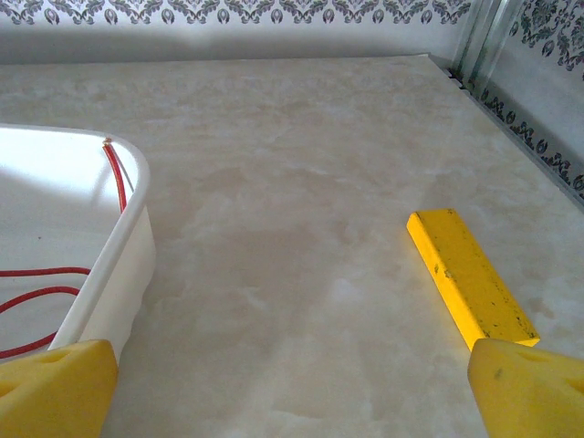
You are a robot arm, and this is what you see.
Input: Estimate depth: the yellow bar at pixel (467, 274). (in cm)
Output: 19.4 cm
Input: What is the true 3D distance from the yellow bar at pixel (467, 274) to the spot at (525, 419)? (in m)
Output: 0.129 m
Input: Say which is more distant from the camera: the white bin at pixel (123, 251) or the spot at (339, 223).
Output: the spot at (339, 223)
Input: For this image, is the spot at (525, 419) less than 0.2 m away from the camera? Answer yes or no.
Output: yes
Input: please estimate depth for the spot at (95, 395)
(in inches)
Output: 3.3 in
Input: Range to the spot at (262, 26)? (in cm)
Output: 40.8 cm
